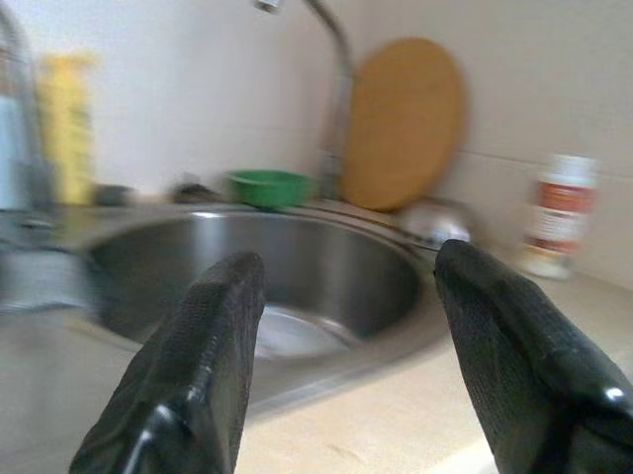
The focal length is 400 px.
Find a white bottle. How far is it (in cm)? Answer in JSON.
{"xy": [555, 232], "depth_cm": 41.6}
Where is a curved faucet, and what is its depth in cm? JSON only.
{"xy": [341, 109], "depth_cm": 69.0}
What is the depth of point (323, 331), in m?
0.541
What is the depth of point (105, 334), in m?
0.257
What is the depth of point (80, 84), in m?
0.510
